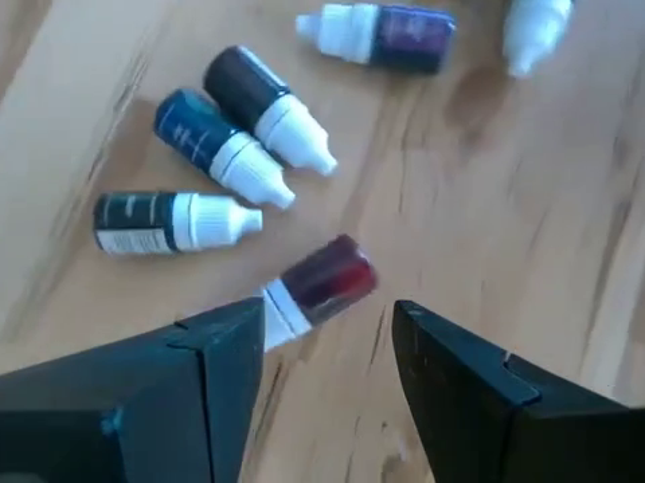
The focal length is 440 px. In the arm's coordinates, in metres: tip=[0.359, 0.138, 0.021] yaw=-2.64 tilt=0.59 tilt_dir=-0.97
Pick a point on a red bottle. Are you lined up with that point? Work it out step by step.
Red bottle: at (325, 285)
Spot straight below the gripper: (334, 319)
Error right in the picture ≈ -0.002 m
Error up in the picture ≈ 0.010 m
Picture right, in the arm's axes = (cos(yaw), sin(yaw)) = (cos(-2.64), sin(-2.64)) = (-0.877, -0.481)
Picture up, in the arm's axes = (-sin(yaw), cos(yaw)) = (0.481, -0.877)
Move = error right × picture right + error up × picture up = -0.002 × (-0.877, -0.481) + 0.010 × (0.481, -0.877) = (0.007, -0.008) m
Target = tip + move = (0.359, 0.138) + (0.007, -0.008) = (0.366, 0.130) m
Distance to move = √(0.007² + (-0.008)²) = 0.011 m
Lined up (within 0.02 m)? 0.011 < 0.02, so yes
